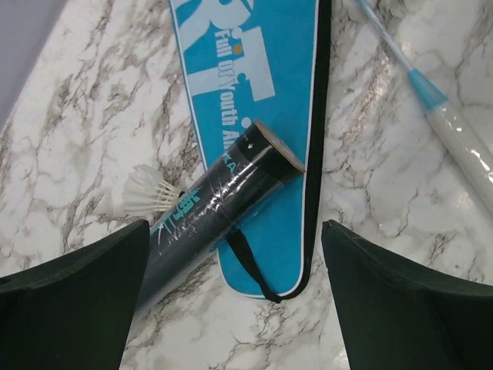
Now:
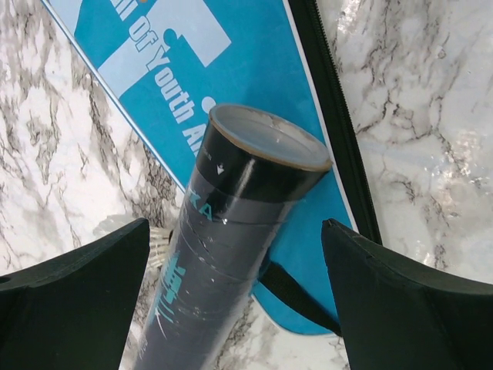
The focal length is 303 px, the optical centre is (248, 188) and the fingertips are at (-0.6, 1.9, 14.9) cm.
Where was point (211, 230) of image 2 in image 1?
[230, 178]
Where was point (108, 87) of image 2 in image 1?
[188, 87]
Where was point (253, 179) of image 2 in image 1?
[266, 157]
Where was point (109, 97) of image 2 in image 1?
[186, 93]
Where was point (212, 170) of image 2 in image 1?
[245, 146]
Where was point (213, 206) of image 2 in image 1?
[237, 164]
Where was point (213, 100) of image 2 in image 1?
[250, 121]
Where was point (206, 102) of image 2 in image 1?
[245, 120]
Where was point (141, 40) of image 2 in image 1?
[223, 71]
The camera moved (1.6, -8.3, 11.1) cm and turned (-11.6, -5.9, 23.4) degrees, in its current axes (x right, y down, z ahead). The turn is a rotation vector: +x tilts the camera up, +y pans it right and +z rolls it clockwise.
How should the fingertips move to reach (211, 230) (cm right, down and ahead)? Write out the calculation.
Match in image 1: (230, 178)
Lens distortion: small
With the camera's turn undone = (230, 178) rotated by (11.6, 5.9, -23.4) degrees = (245, 119)
Parallax in y = 119 - 230 = -111 px
Pixels from centre = 119 - 188 = -69 px
Depth = (focal length · move down - pixels from centre · move ahead) / parallax = (303 · (-8.3) - (-69) · 11.1) / (-111) = (-2514.9 - (-765.9)) / (-111) = -1749 / (-111) = 15.8 cm
Right of the camera = (x - centre x) · depth / focal length = (211 - 248) · 15.8 / 303 = -1.9 cm
Down from the camera = (y - centre y) · depth / focal length = (230 - 188) · 15.8 / 303 = 2.2 cm
Offset = (right, down, depth) - fingertips = (-1.9, 2.2, 15.8) - (-0.6, 1.9, 14.9) = (-1.3, 0.3, 0.9) cm
Between the fingers? yes
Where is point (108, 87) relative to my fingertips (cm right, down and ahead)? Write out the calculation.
Match in image 1: (188, 87)
Lens distortion: small
With the camera's turn undone = (188, 87) rotated by (11.6, 5.9, -23.4) degrees = (166, 47)
Parallax in x = 166 - 108 = 58 px
Pixels from centre = 166 - 248 = -82 px
Depth = (focal length · move right - pixels from centre · move ahead) / parallax = (303 · 1.6 - (-82) · 11.1) / 58 = (484.8 - (-910.2)) / 58 = 1395 / 58 = 24.1 cm
Right of the camera ≈ -11.3 cm
Down from the camera ≈ -8.1 cm
Offset = (right, down, depth) - fingertips = (-11.3, -8.1, 24.1) - (-0.6, 1.9, 14.9) = (-10.7, -10.0, 9.2) cm
Between the fingers? no
